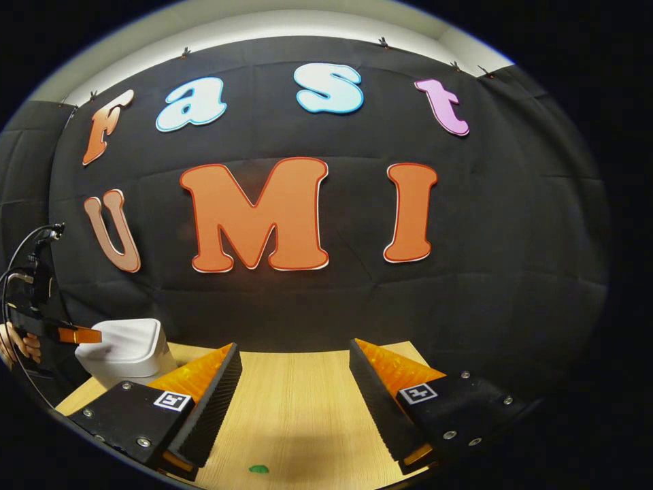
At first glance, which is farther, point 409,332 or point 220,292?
point 409,332

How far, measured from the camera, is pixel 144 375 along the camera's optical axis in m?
0.23

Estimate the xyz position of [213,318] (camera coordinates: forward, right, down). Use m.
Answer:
(0.572, -0.337, 0.257)

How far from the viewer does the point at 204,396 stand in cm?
6.4

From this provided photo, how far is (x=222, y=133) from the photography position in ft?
1.59

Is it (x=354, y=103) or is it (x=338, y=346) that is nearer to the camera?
(x=354, y=103)

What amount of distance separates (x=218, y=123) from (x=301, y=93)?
26.7 cm

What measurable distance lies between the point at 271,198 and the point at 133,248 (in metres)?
0.43

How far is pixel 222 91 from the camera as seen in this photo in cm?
46.5

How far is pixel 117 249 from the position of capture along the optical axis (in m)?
0.43

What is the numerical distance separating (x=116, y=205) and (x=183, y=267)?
11.43 inches

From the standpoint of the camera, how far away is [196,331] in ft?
1.90

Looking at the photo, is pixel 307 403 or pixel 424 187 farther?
pixel 424 187

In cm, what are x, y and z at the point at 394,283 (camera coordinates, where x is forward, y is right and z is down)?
(62.7, 20.8, 12.7)

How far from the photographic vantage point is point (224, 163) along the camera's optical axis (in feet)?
1.60

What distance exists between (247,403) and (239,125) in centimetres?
85.2

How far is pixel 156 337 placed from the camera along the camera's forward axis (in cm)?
31.3

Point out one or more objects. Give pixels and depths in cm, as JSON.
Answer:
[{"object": "bare wooden desktop", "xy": [292, 408], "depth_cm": 39.9}]
